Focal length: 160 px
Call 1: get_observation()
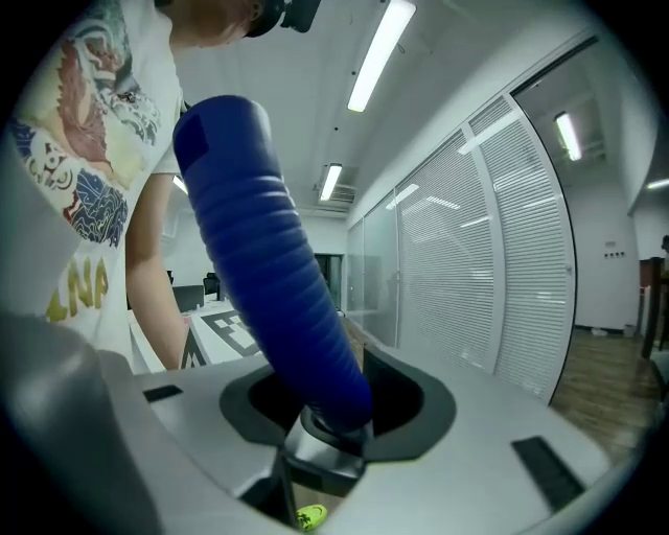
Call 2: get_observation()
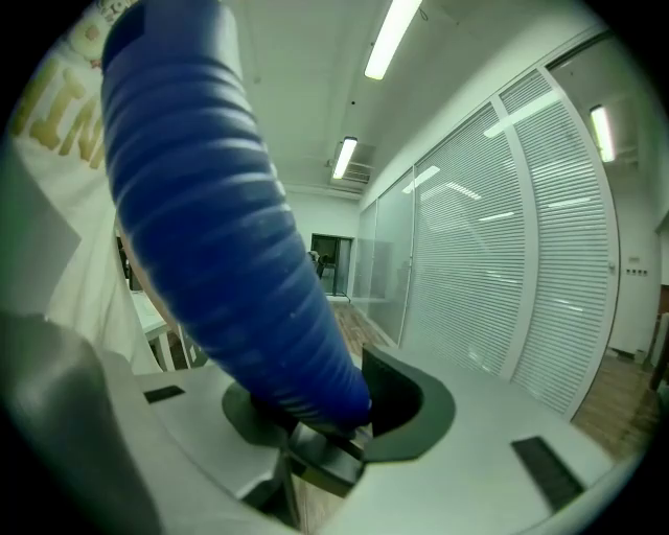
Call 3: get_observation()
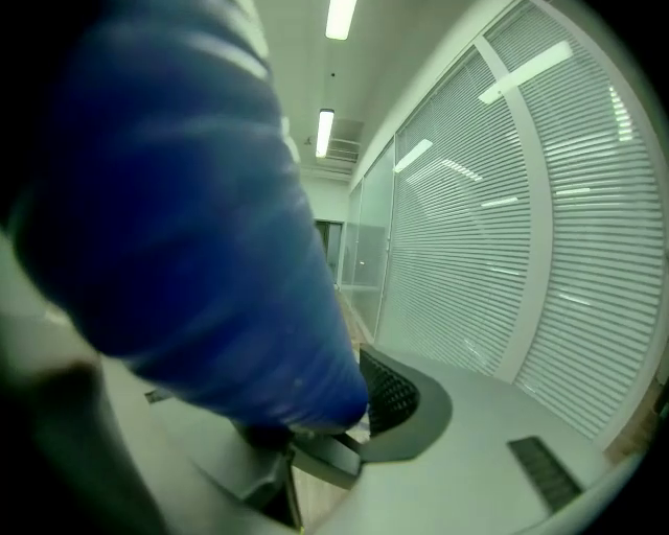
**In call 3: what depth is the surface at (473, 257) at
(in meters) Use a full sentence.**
From the lens, the surface at (473, 257) is about 0.64 metres away.

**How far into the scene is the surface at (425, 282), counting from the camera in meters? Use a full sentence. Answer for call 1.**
Seen from the camera, the surface at (425, 282) lies at a depth of 1.62 metres.

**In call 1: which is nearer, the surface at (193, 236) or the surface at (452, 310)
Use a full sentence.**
Weighing the surface at (193, 236) against the surface at (452, 310) for camera distance, the nearer is the surface at (452, 310).

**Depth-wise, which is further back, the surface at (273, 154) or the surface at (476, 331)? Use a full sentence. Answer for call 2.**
Depth comparison of the surface at (273, 154) and the surface at (476, 331): the farther is the surface at (273, 154).

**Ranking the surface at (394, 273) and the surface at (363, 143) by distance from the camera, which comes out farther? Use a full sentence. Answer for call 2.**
Ranking the surface at (394, 273) and the surface at (363, 143) by depth, the farther comes out as the surface at (363, 143).

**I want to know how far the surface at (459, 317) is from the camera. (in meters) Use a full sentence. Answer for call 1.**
The distance between the lens and the surface at (459, 317) is 1.15 metres.

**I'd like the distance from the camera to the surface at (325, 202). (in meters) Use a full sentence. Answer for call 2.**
The range from the camera to the surface at (325, 202) is 4.50 metres.

